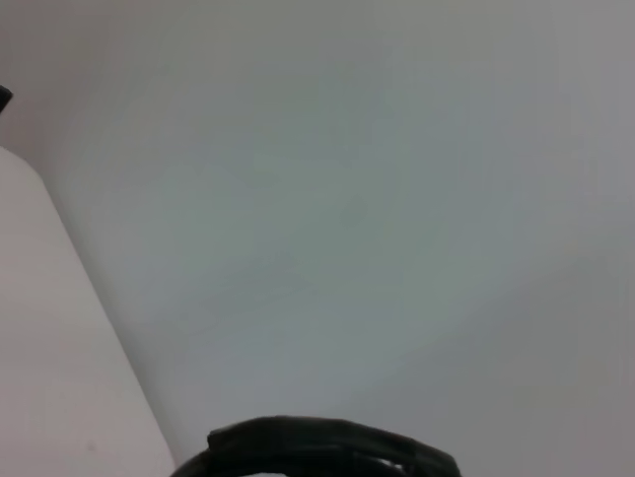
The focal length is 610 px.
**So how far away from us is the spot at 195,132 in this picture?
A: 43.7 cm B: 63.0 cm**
B: 63.0 cm

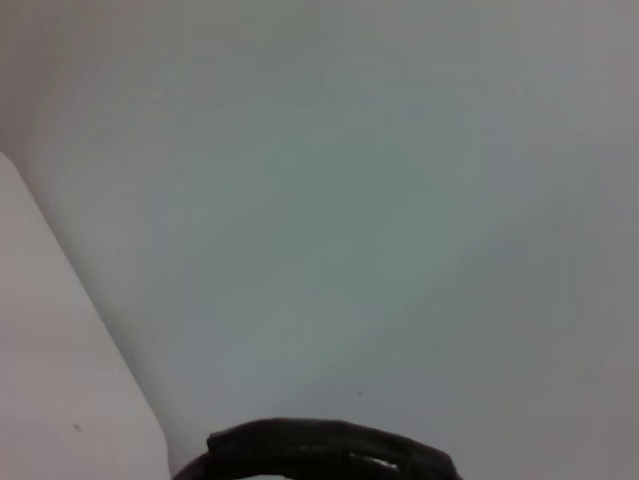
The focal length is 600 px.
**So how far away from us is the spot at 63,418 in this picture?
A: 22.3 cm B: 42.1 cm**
B: 42.1 cm

